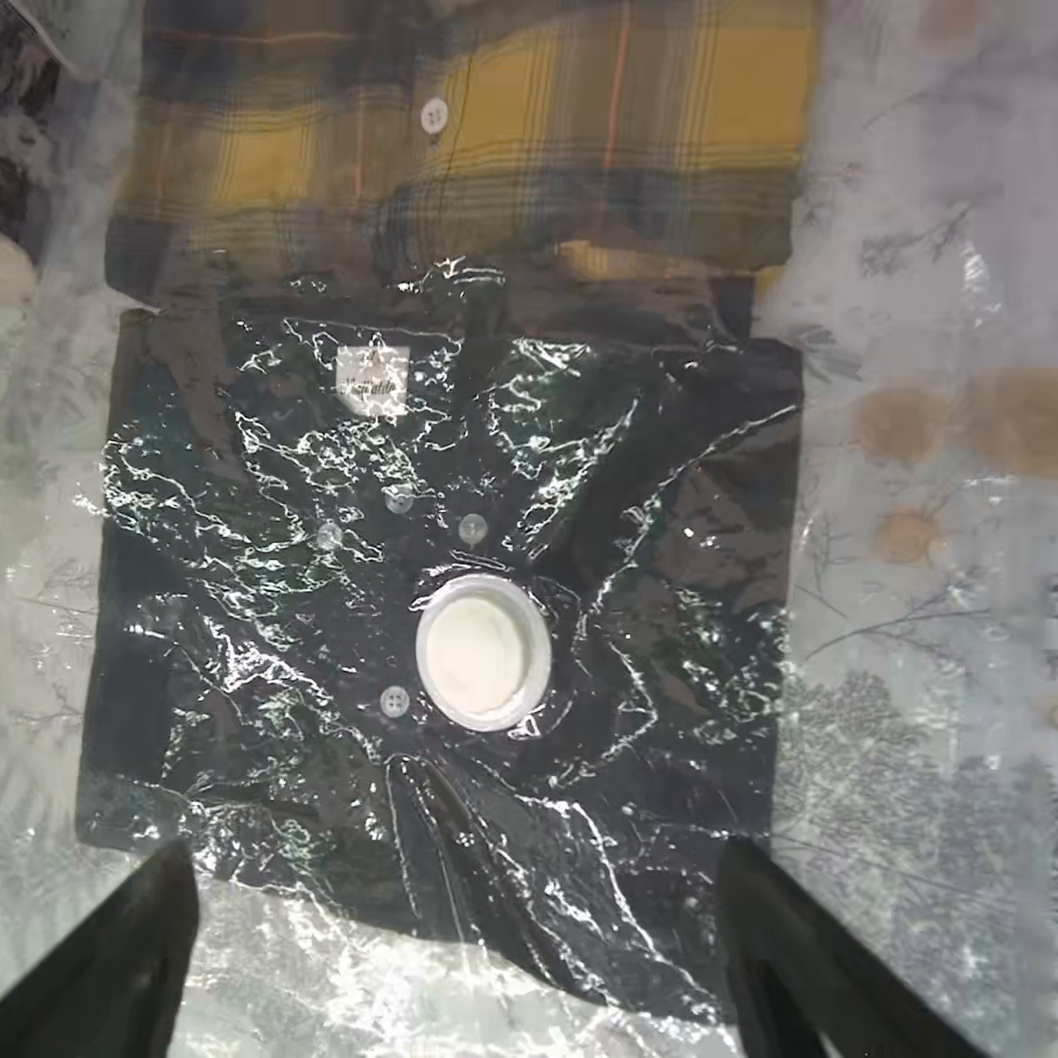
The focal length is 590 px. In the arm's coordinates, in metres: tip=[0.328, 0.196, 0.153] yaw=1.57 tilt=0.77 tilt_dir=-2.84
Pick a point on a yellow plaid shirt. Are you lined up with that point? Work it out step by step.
Yellow plaid shirt: at (509, 138)
Going straight down, the gripper lands at: (546, 781)
Offset right in the image ~ -0.001 m
Offset up in the image ~ 0.223 m
Image right, in the arm's axes = (cos(yaw), sin(yaw)) = (cos(1.57), sin(1.57)) = (0.001, 1.000)
Image up, in the arm's axes = (-sin(yaw), cos(yaw)) = (-1.000, 0.001)
Move = offset right * image right + offset up * image up = -0.001 * (0.001, 1.000) + 0.223 * (-1.000, 0.001) = (-0.223, -0.001) m
Goal = tip + move = (0.328, 0.196) + (-0.223, -0.001) = (0.105, 0.195) m
Length of the move = sqrt((-0.223)**2 + (-0.001)**2) = 0.223 m
Lined up (within 0.02 m)? 0.223 >= 0.02, so no
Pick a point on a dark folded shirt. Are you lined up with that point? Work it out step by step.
Dark folded shirt: at (309, 596)
Going straight down, the gripper lands at: (546, 781)
Offset right in the image ~ -0.087 m
Offset up in the image ~ 0.061 m
Image right, in the arm's axes = (cos(yaw), sin(yaw)) = (cos(1.57), sin(1.57)) = (0.001, 1.000)
Image up, in the arm's axes = (-sin(yaw), cos(yaw)) = (-1.000, 0.001)
Move = offset right * image right + offset up * image up = -0.087 * (0.001, 1.000) + 0.061 * (-1.000, 0.001) = (-0.061, -0.087) m
Goal = tip + move = (0.328, 0.196) + (-0.061, -0.087) = (0.267, 0.109) m
Length of the move = sqrt((-0.061)**2 + (-0.087)**2) = 0.106 m
Lined up (within 0.02 m)? 0.106 >= 0.02, so no
